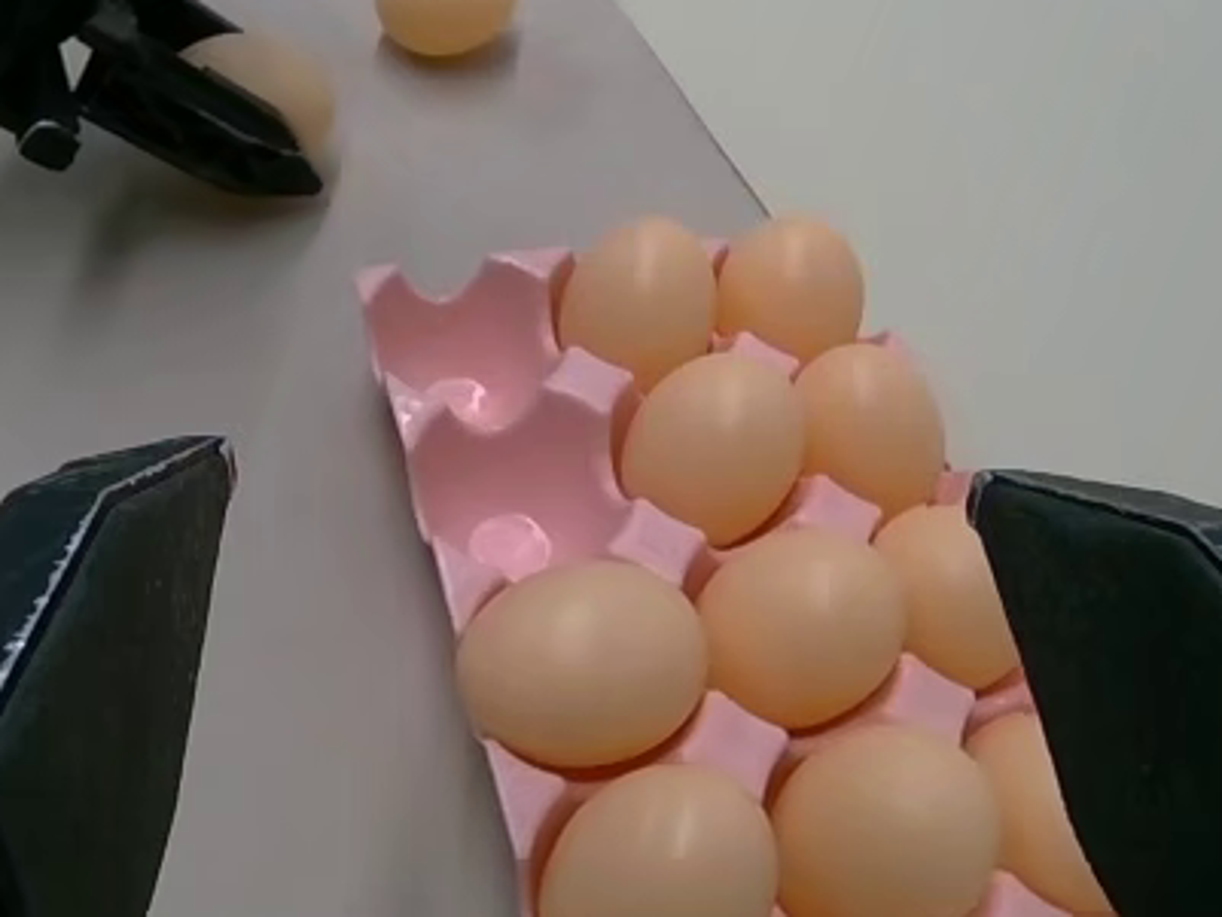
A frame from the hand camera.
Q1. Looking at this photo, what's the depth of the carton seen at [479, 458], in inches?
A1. The distance between the lens and the carton seen at [479, 458] is 11.1 inches.

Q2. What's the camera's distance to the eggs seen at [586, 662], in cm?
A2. Along the camera's viewing axis, the eggs seen at [586, 662] is 21.1 centimeters out.

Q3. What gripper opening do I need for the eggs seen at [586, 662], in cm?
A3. Width-wise, the eggs seen at [586, 662] comes in at 4.6 centimeters.

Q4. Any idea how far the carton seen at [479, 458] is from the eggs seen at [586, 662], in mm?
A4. The actual distance between the carton seen at [479, 458] and the eggs seen at [586, 662] is close to 81 millimeters.

